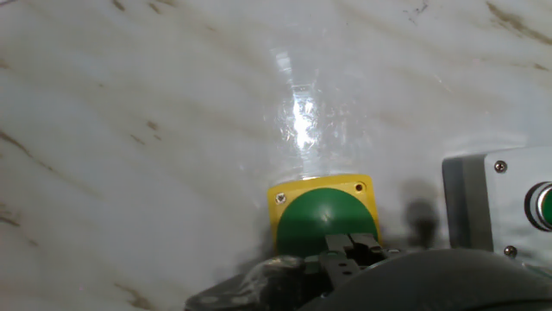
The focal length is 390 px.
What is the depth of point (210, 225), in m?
0.321
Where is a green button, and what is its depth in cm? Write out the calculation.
Location: (326, 212)
Opposite edges: (277, 231), (367, 209)
Apparent size = sqrt((367 - 277)^2 + (231 - 209)^2) = 93 px
Actual size ≈ 5.5 cm
Depth = focal length * actual size / apparent size = 390 * 5.5 / 93 = 23.1 cm
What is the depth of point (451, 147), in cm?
31.9
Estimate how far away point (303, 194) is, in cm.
23.7
